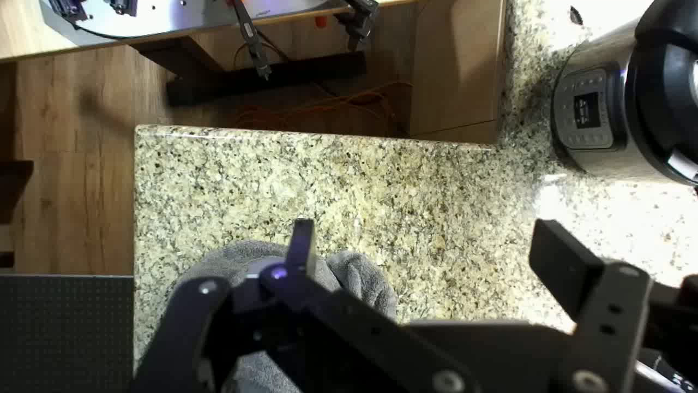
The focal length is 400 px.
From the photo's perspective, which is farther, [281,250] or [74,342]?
[74,342]

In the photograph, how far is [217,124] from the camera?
1398 mm

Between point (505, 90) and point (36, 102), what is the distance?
58.60 inches

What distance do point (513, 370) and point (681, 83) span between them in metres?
0.490

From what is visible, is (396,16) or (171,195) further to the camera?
(396,16)

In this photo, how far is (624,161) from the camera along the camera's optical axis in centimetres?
52.4

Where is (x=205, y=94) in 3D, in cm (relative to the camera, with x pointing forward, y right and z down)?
(138.5, -50.4, -35.6)

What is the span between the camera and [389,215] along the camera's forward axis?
0.639 metres

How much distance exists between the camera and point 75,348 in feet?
4.704

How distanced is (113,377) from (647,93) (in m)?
1.740

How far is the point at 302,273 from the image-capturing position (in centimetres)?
11.8

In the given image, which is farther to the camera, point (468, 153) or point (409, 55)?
point (409, 55)

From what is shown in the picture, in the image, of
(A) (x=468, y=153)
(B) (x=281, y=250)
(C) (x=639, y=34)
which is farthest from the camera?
(A) (x=468, y=153)

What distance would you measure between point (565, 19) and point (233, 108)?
1067mm

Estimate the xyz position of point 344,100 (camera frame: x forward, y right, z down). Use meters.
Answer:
(1.393, -0.025, -0.337)

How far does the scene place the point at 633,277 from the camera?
11.4 cm

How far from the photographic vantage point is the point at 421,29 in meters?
1.317

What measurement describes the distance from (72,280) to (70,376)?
1.157 ft

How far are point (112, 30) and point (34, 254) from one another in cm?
123.7

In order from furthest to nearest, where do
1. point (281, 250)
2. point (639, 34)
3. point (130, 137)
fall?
point (130, 137)
point (281, 250)
point (639, 34)

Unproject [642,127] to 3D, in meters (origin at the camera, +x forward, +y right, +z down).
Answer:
(0.467, 0.339, -0.081)

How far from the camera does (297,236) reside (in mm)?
142

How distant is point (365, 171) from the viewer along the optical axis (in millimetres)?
628
